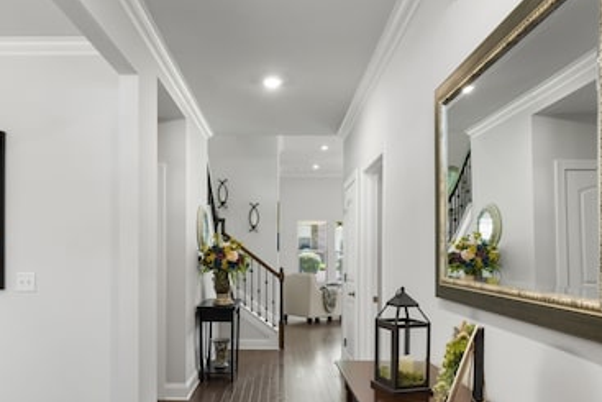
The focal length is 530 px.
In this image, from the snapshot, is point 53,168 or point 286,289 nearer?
point 53,168

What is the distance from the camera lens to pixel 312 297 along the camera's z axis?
960 centimetres

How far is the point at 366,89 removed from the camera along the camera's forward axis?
434cm

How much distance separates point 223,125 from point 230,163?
8.85ft

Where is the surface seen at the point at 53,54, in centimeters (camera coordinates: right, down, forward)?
(-160, -93, 343)

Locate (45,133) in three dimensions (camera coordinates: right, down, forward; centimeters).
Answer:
(-165, -43, 339)

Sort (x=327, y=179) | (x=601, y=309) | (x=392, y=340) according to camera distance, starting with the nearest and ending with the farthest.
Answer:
(x=601, y=309), (x=392, y=340), (x=327, y=179)

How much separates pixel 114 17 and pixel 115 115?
2.73ft

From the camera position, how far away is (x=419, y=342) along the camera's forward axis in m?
2.49

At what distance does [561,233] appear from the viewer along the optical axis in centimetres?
135

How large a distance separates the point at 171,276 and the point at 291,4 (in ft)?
8.54

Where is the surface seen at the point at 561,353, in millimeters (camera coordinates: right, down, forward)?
(665, 393, 1352)

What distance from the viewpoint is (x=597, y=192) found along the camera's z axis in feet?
3.99

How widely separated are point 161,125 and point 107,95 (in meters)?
1.33

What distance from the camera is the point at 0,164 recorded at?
10.8ft

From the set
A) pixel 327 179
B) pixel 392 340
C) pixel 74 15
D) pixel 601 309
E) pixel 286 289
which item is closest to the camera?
pixel 601 309

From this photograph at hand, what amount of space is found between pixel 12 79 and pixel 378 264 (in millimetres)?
3090

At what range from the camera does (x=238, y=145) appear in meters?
8.46

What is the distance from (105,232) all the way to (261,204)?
5.08 meters

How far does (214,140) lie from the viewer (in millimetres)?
8413

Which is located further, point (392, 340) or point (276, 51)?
point (276, 51)

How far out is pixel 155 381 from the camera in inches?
137

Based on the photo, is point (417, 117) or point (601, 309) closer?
point (601, 309)
